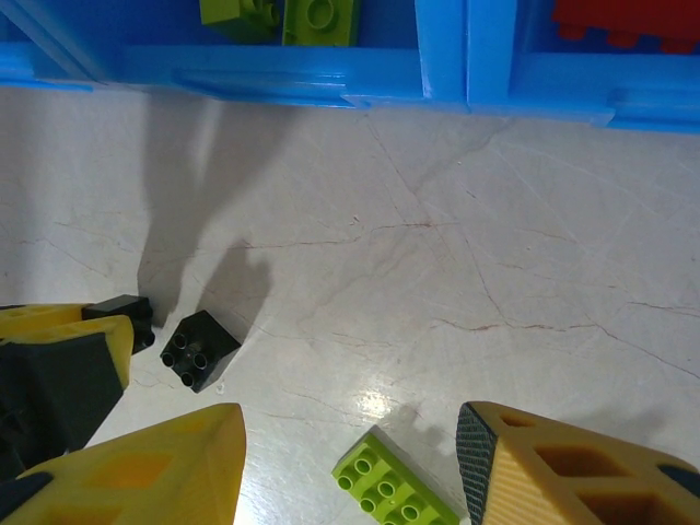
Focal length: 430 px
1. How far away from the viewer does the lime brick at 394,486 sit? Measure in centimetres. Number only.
21.5
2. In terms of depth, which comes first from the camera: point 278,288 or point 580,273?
point 580,273
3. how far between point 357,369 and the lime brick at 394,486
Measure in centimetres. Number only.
6.0
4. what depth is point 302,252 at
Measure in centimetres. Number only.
22.4
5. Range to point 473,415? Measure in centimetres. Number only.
8.3
